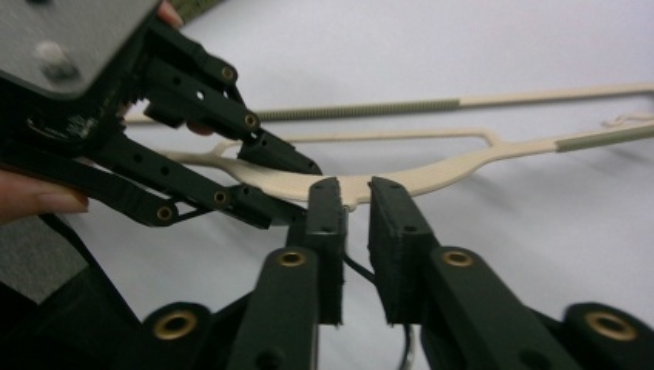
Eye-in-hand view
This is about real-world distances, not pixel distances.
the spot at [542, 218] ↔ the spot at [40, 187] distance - 0.22 m.
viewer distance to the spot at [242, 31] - 0.31 m.
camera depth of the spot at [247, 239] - 0.19 m.
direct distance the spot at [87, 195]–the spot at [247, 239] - 0.09 m.
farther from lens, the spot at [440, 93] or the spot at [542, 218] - The spot at [440, 93].
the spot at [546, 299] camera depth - 0.16 m.
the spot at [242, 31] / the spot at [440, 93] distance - 0.19 m.
